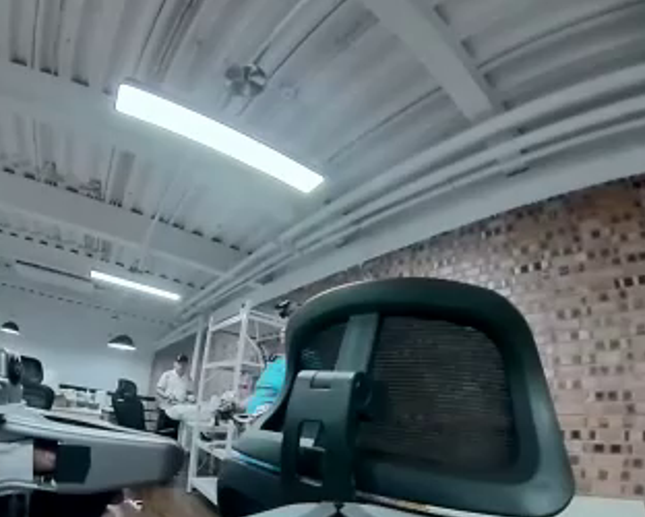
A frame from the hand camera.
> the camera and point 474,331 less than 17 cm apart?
Nope.
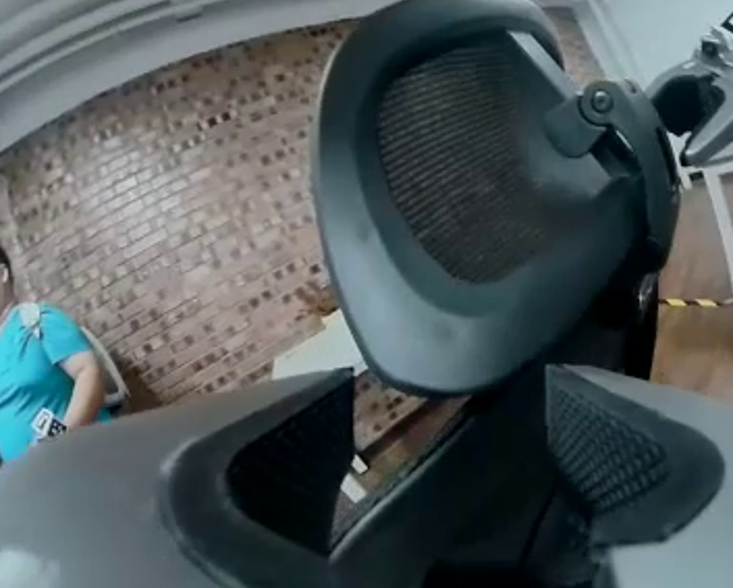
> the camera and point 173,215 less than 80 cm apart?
Nope.
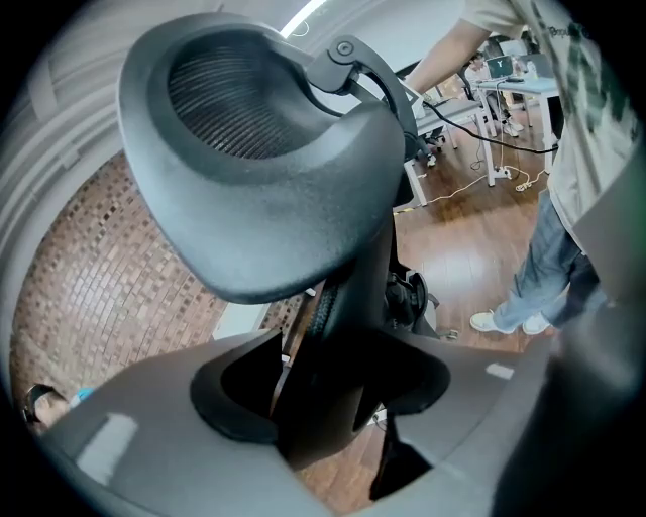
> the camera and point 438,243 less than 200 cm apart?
Yep.
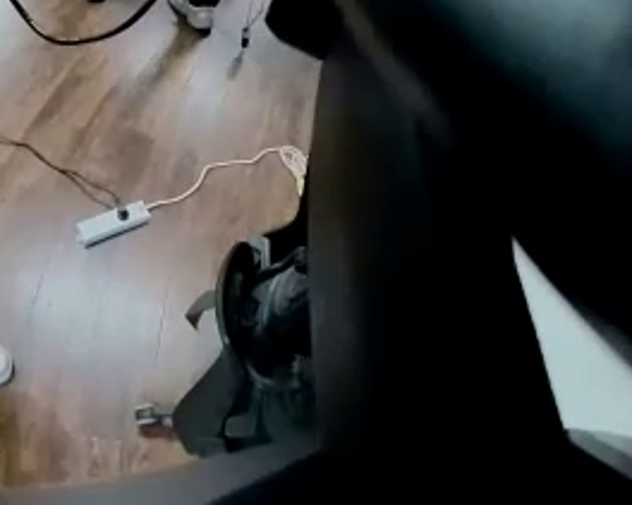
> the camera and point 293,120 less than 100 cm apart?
Nope.
